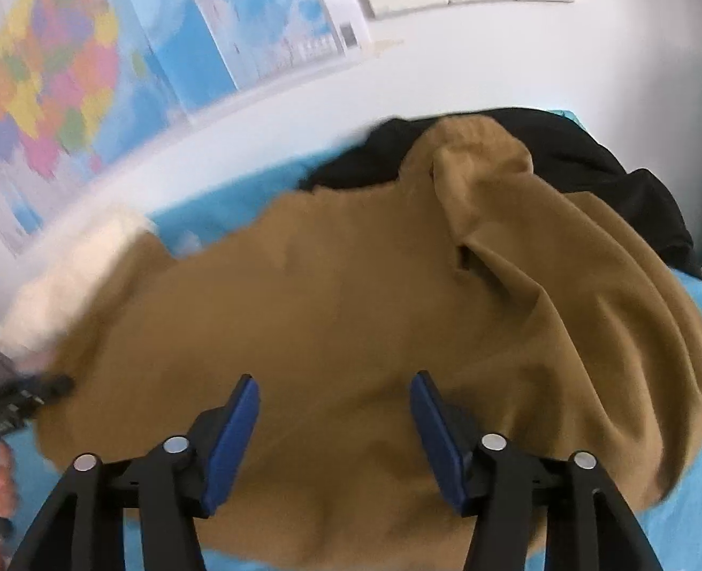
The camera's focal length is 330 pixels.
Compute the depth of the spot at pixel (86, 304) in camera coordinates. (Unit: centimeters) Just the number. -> 27.1
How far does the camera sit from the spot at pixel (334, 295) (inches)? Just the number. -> 7.3
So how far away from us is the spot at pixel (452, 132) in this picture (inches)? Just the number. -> 8.4
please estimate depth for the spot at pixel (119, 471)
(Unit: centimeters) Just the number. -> 5.9
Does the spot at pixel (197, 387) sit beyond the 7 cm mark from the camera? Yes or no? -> yes
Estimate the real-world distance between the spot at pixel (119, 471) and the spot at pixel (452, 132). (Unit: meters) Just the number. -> 0.257
